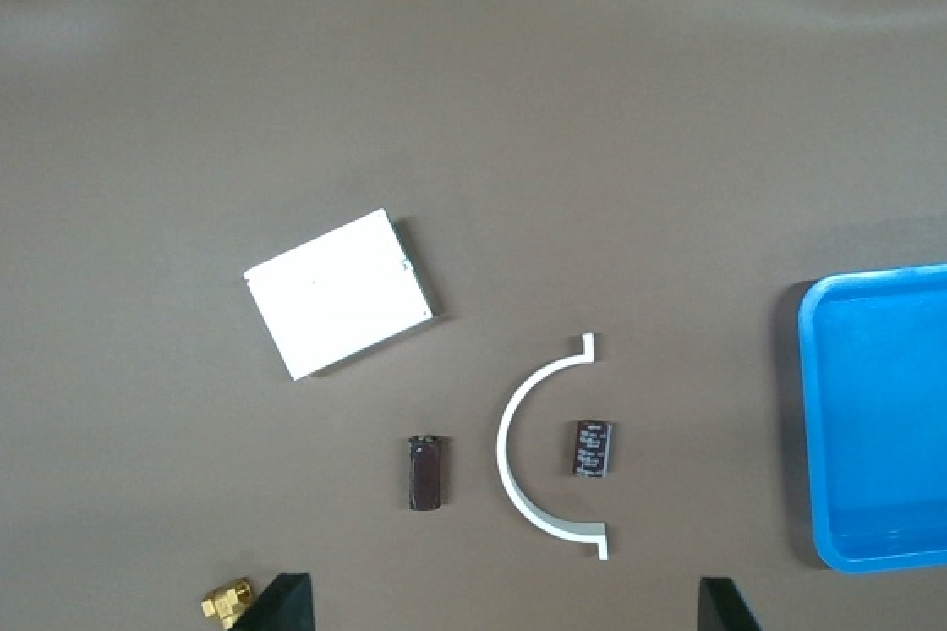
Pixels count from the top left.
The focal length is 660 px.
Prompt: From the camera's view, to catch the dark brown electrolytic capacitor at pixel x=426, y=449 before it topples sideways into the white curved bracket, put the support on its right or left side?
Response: right

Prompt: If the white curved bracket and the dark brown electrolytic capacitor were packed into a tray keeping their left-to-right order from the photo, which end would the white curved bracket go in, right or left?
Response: right

